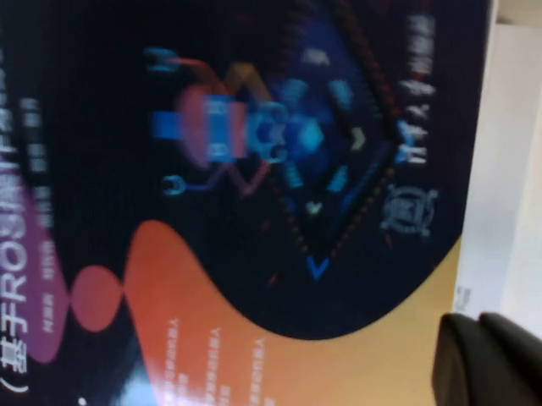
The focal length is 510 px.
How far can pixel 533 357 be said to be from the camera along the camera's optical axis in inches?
3.67

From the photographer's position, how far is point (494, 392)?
82mm

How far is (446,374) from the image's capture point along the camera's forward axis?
108 mm

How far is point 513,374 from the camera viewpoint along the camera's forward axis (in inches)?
3.46

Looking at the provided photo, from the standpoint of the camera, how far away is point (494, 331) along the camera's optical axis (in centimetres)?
10.4

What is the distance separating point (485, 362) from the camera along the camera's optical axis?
0.091m

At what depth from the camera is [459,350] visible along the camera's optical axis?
99 mm

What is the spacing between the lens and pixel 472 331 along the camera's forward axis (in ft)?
0.339

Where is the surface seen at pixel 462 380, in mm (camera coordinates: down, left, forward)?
(30, -34, 92)

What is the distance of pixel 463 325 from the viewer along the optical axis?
107 millimetres
